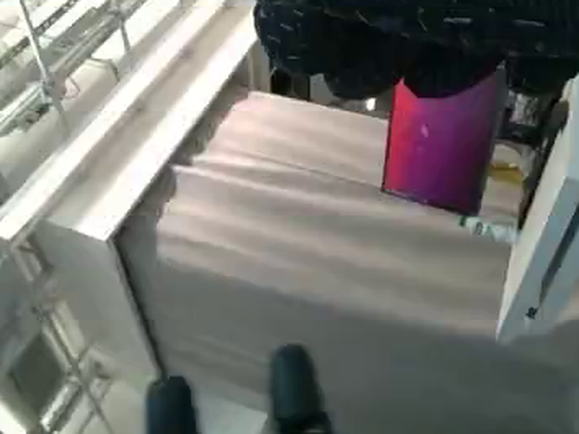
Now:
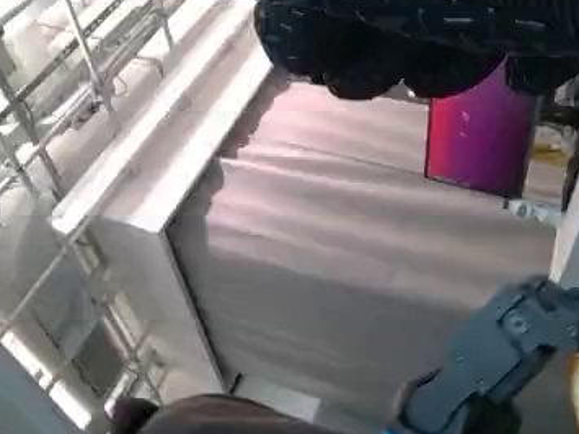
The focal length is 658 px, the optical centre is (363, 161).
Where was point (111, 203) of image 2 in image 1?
[57, 207]
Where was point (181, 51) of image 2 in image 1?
[138, 54]
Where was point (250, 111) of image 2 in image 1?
[207, 119]
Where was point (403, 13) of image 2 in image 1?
on the gripper
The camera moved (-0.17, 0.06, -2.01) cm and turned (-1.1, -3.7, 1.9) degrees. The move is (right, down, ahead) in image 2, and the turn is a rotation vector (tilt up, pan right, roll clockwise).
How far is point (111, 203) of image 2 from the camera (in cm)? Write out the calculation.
Same point in image 1: (57, 207)
Lens distortion: small
With the camera's turn undone = (57, 207) rotated by (1.1, 3.7, -1.9) degrees = (109, 202)
Disparity in x = 109 − 111 = -2 px, too small to triangulate
Estimated depth ≈ 229.2 cm
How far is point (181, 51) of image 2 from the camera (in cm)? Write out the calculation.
Same point in image 1: (138, 54)
Lens distortion: small
With the camera's turn undone = (138, 54) rotated by (1.1, 3.7, -1.9) degrees = (180, 50)
Disparity in x = 180 − 181 = -1 px, too small to triangulate
Estimated depth ≈ 282.4 cm
